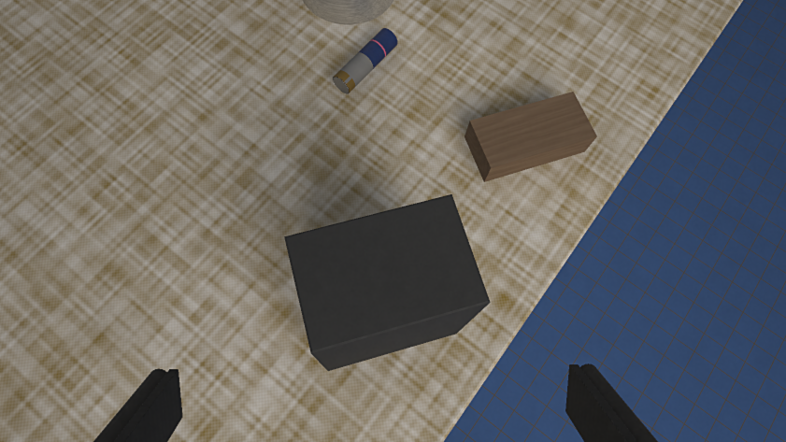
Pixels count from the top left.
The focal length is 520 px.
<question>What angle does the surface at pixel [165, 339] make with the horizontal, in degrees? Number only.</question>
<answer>0</answer>
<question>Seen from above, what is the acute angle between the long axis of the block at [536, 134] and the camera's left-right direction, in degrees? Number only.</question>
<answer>19</answer>
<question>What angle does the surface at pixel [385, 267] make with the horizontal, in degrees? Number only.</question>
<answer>0</answer>
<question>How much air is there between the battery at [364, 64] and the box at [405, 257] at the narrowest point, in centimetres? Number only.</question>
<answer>11.4</answer>
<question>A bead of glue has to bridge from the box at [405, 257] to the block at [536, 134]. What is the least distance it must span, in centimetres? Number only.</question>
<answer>5.8</answer>
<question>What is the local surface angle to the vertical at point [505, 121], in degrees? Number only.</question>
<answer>90</answer>
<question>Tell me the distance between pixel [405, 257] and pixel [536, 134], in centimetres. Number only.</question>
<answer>14.6</answer>
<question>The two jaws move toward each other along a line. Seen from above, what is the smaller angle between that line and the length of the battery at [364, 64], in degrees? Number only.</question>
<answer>50</answer>
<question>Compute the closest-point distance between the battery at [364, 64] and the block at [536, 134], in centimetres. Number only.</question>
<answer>7.4</answer>
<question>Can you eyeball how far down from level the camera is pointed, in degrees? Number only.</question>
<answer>70</answer>
